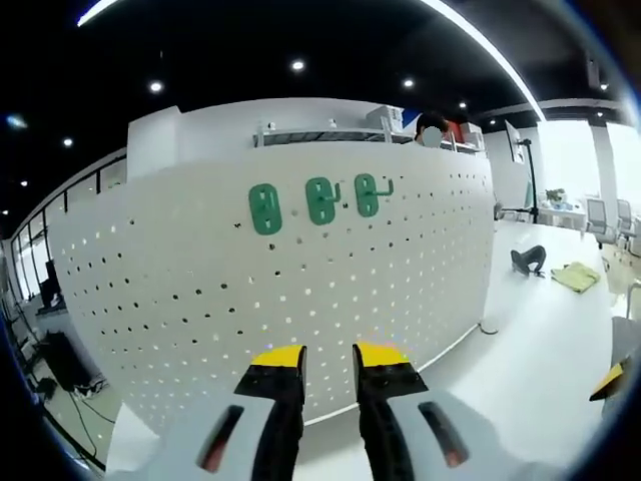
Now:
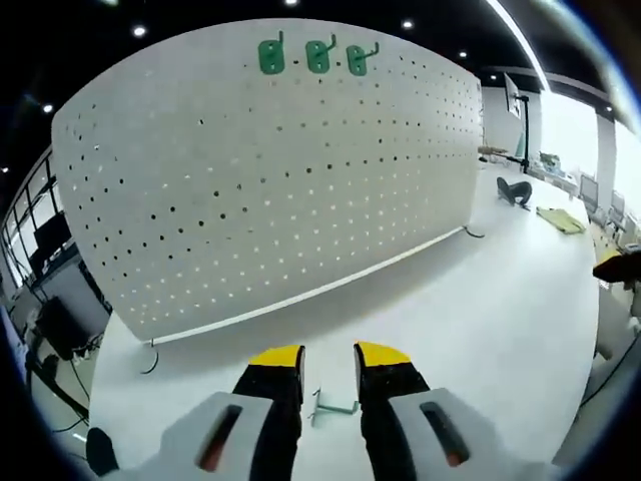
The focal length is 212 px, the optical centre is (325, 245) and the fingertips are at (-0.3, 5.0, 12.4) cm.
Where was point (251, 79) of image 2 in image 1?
[246, 241]
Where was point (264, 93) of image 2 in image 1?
[261, 259]
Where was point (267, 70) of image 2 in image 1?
[262, 230]
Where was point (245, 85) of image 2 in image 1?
[239, 244]
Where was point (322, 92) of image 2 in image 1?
[328, 250]
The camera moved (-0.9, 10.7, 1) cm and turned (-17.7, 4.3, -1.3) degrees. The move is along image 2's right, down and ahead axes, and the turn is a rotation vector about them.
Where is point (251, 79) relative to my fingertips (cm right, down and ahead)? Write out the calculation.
Match in image 1: (246, 241)
Lens distortion: too large to triangulate
Depth ≈ 15.2 cm
Right of the camera ≈ -7.3 cm
Down from the camera ≈ -16.4 cm
Offset = (right, down, depth) − fingertips = (-7.3, -16.4, 15.2) − (-0.3, 5.0, 12.4) = (-7.0, -21.4, 2.8) cm
Would the fingertips close on that exact spot? no
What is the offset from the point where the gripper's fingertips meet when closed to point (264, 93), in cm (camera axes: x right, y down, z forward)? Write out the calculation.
Match in image 1: (261, 259)
Lens distortion: too large to triangulate
Depth ≈ 16.5 cm
Right of the camera ≈ -6.0 cm
Down from the camera ≈ -15.1 cm
Offset = (right, down, depth) − fingertips = (-6.0, -15.1, 16.5) − (-0.3, 5.0, 12.4) = (-5.7, -20.1, 4.1) cm
Would the fingertips close on that exact spot? no
